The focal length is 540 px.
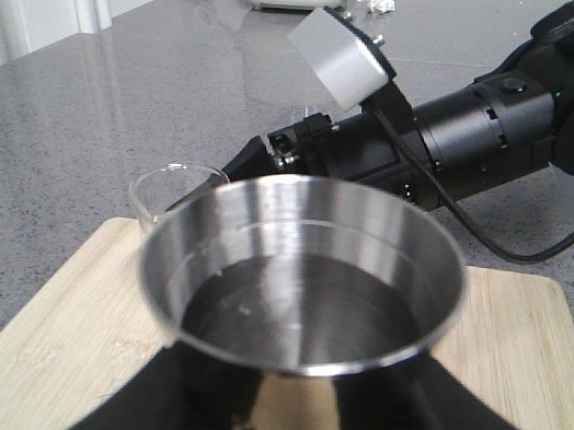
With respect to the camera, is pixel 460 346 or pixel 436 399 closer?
pixel 436 399

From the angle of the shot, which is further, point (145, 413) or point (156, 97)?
point (156, 97)

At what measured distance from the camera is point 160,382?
8.2 centimetres

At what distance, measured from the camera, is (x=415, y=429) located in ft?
0.253

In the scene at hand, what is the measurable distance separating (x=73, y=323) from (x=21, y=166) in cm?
23.0

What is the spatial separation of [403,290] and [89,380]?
18.7 centimetres

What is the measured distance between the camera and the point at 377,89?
249 mm

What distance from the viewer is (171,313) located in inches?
4.00

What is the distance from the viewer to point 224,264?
11.7cm

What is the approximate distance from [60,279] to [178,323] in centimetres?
22.7

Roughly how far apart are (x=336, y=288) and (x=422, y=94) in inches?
21.08

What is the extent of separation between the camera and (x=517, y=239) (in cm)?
37.4

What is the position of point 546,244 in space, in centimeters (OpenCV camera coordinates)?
(17.6, 2.0, 36.9)

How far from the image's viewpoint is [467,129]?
27.1 centimetres

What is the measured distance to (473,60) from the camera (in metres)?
0.727

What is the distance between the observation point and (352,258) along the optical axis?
0.389ft

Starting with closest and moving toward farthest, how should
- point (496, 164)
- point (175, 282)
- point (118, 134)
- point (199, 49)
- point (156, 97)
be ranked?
point (175, 282)
point (496, 164)
point (118, 134)
point (156, 97)
point (199, 49)

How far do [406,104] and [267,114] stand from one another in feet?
1.002

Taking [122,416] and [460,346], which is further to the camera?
[460,346]

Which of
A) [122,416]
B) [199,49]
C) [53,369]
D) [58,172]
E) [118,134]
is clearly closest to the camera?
[122,416]

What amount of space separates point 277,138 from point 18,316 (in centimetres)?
16.2

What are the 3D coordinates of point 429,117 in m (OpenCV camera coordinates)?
(0.074, -0.050, 0.276)

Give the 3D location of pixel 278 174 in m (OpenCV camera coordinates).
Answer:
(-0.005, -0.022, 0.298)
